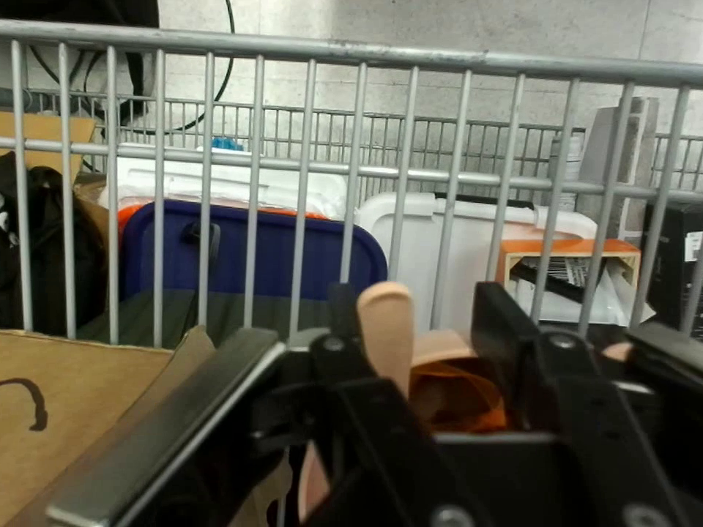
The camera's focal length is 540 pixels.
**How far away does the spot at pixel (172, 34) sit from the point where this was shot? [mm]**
Looks like 202 millimetres.

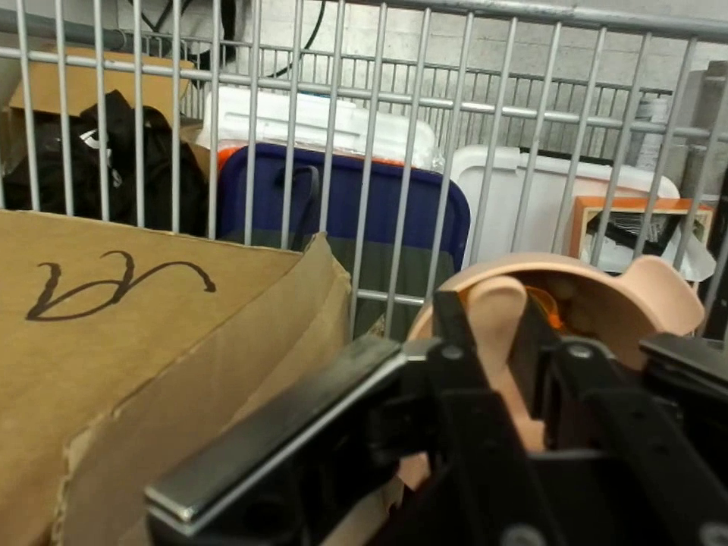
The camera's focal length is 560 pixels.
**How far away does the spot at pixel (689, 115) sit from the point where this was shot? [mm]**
Looks like 763 millimetres.

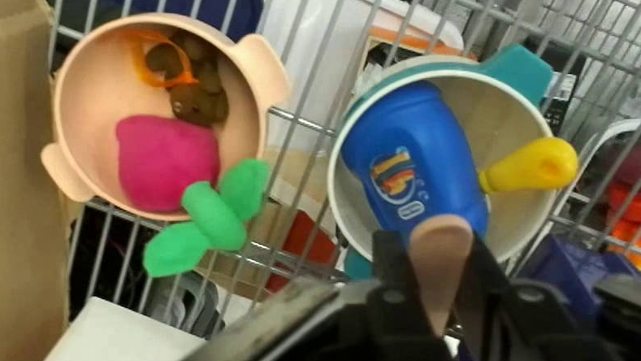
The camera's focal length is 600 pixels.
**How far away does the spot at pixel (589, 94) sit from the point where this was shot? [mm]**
Looks like 945 millimetres.

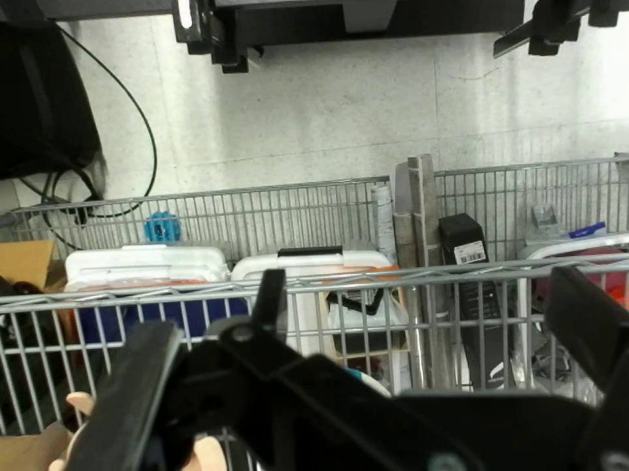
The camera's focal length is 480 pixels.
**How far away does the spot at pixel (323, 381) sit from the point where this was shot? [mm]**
Looks like 97 millimetres.

